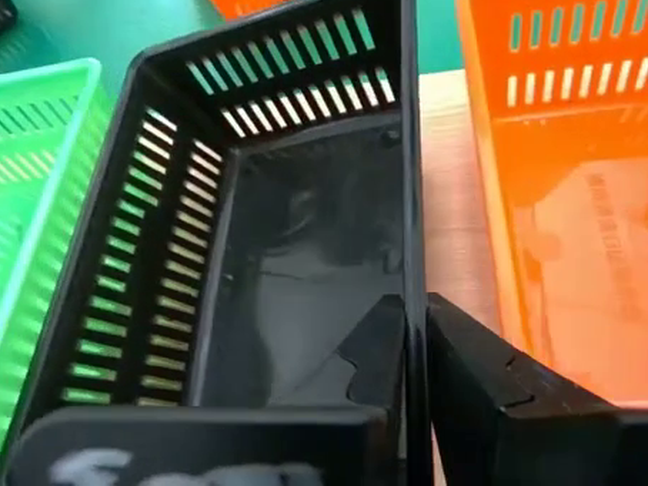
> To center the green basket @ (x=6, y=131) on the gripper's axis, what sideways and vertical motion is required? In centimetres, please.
left 17 cm / up 3 cm
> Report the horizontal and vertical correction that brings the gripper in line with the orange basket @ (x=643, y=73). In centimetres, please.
right 10 cm / up 5 cm
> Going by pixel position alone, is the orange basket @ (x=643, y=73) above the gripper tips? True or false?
true
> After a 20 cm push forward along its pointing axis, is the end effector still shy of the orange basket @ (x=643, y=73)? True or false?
false
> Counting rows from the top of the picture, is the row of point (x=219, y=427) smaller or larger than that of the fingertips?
larger
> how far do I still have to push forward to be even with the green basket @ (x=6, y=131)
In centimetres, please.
roughly 11 cm
